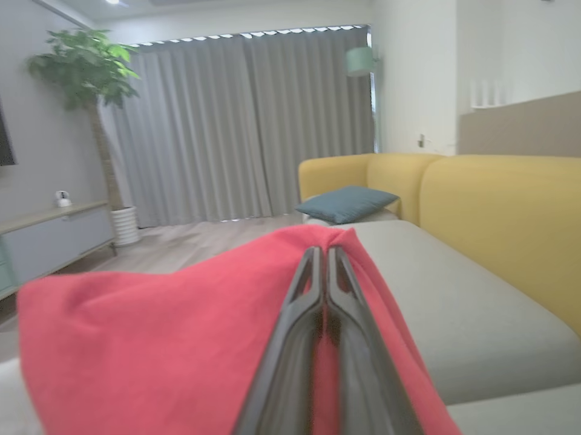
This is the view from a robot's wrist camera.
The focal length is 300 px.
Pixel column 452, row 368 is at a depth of 54 cm.
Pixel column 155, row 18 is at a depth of 339 cm.
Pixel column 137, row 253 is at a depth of 282 cm.
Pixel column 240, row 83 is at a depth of 351 cm.
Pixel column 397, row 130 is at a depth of 273 cm.
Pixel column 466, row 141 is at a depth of 160 cm.
